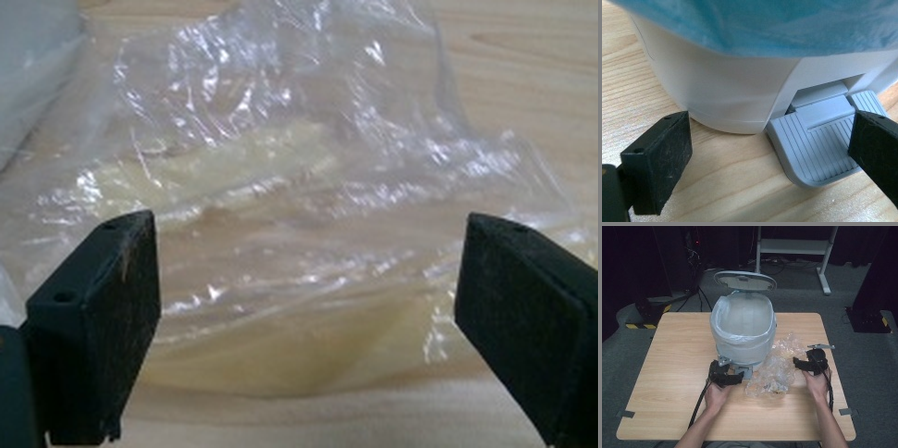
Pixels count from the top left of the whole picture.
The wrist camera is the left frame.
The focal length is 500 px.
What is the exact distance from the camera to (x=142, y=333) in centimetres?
8.6

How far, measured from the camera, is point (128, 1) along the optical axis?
0.238m

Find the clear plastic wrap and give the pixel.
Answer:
[287,219]

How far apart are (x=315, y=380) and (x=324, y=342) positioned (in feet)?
0.039

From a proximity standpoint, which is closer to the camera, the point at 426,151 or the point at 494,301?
the point at 494,301

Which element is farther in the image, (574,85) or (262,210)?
(574,85)

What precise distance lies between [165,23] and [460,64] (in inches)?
5.25

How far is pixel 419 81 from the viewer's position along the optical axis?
200 millimetres

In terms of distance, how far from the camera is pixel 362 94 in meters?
0.196

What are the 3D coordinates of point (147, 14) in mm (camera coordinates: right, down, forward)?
(-73, -100, 232)

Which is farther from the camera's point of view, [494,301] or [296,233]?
[296,233]

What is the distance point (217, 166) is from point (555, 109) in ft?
0.422

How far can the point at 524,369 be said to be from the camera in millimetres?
79

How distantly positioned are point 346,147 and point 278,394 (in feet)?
0.299

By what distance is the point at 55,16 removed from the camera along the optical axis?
0.653ft

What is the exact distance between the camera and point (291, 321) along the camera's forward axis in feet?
0.516

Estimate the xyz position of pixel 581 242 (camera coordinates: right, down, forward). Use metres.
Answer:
(0.091, 0.006, 0.165)

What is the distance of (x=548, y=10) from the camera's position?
8.52 inches
